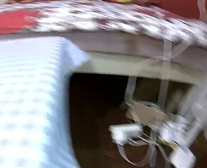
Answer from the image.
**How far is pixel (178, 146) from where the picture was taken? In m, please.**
It's 0.724 m away.

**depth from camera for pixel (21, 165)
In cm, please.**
It's about 15.6 cm away.

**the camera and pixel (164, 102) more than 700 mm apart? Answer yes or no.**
yes

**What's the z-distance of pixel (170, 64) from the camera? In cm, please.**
Close to 74.8 cm.

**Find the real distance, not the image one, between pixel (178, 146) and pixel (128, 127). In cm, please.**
About 27.4 cm.

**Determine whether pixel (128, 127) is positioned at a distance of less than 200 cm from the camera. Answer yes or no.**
yes

